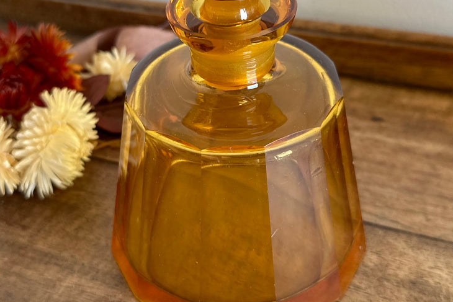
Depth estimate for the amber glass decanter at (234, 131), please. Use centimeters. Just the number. 32.5
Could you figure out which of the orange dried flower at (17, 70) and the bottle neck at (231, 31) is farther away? orange dried flower
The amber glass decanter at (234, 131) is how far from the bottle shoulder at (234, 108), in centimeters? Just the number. 1.3
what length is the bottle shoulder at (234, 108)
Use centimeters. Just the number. 8.0
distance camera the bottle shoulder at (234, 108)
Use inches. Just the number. 13.2
